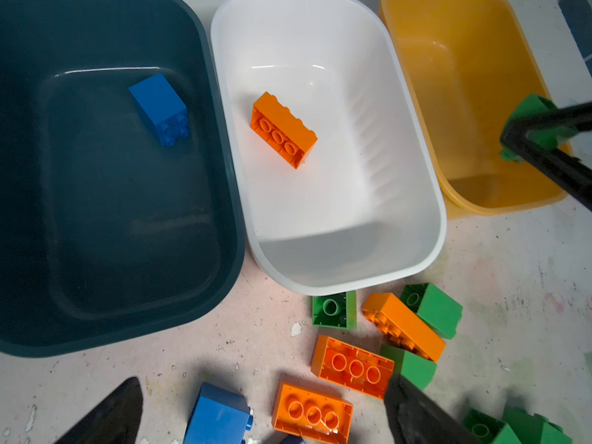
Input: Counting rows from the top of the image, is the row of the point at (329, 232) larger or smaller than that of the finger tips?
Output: Smaller.
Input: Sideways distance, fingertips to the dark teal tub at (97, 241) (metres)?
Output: 0.136 m left.
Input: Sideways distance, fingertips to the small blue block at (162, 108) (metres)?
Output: 0.082 m left.
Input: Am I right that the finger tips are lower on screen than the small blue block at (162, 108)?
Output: Yes.
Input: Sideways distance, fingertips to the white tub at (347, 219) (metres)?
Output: 0.089 m right.
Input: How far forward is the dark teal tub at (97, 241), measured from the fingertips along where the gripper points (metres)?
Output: 0.129 m.
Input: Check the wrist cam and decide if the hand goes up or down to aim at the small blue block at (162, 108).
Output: Up.
